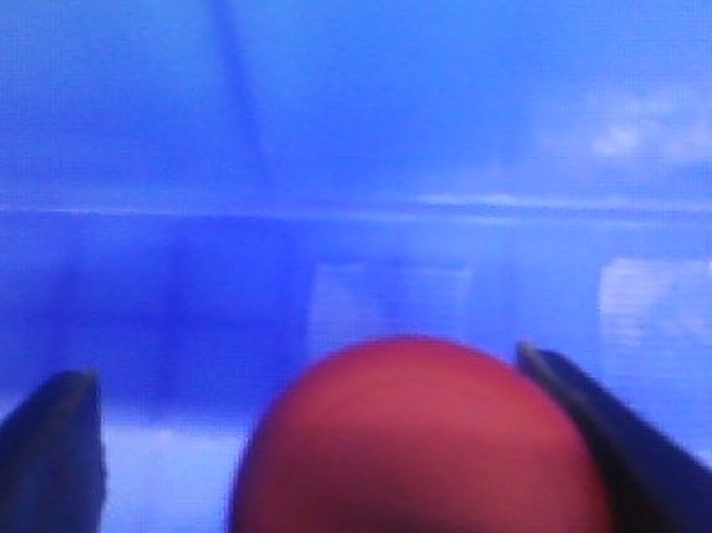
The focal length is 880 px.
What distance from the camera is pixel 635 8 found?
10.8cm

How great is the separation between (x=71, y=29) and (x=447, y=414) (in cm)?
7.0

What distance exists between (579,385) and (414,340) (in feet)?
0.067

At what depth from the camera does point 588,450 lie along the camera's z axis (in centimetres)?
9.6

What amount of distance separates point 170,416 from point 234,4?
8.7cm

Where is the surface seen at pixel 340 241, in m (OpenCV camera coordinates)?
(-0.003, -0.005, 0.174)

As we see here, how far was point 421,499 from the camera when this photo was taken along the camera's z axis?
94mm

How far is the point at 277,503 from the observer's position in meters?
0.095

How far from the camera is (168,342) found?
172 mm

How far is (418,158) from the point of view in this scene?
0.481 ft

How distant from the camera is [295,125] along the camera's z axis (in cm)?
13.7

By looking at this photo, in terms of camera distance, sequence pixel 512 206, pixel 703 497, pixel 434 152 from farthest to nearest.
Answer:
pixel 512 206 > pixel 434 152 > pixel 703 497

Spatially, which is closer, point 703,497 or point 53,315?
point 703,497

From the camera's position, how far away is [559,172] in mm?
150

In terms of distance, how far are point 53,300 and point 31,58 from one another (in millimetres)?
66

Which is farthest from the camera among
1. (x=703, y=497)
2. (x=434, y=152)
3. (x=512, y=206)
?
(x=512, y=206)

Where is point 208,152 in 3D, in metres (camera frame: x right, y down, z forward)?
(-0.025, -0.019, 0.147)

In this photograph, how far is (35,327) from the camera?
0.568ft

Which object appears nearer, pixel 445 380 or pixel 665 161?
pixel 445 380

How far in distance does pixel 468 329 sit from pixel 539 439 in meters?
0.076

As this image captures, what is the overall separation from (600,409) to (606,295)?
0.076m

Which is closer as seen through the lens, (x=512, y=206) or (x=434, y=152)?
(x=434, y=152)

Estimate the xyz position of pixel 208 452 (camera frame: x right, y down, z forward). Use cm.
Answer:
(-2.7, 3.4, 16.6)
